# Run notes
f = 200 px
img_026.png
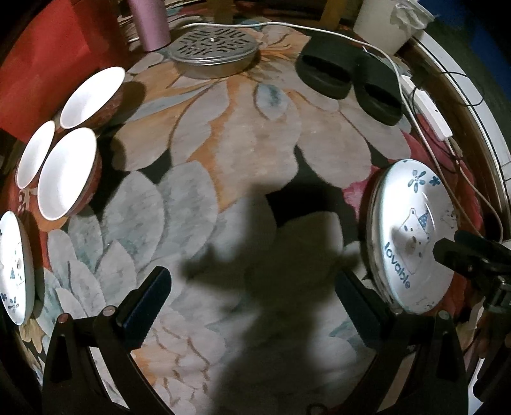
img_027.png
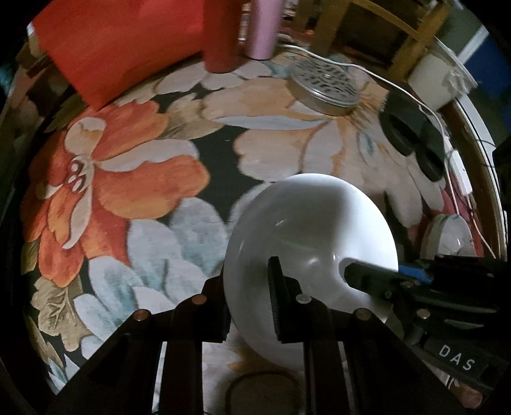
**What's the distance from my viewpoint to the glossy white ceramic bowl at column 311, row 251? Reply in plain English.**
Roughly 14.4 cm from the viewpoint.

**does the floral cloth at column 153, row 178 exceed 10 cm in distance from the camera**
yes

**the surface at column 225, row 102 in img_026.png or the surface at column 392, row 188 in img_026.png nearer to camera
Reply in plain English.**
The surface at column 392, row 188 in img_026.png, I think.

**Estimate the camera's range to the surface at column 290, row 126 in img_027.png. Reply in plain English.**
I'd estimate 26.6 cm.

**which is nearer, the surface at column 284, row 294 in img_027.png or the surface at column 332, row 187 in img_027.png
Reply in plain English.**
Closer: the surface at column 284, row 294 in img_027.png

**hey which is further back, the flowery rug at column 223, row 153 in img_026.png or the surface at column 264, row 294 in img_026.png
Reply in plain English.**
Farther: the flowery rug at column 223, row 153 in img_026.png

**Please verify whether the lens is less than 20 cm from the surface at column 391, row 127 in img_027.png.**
no

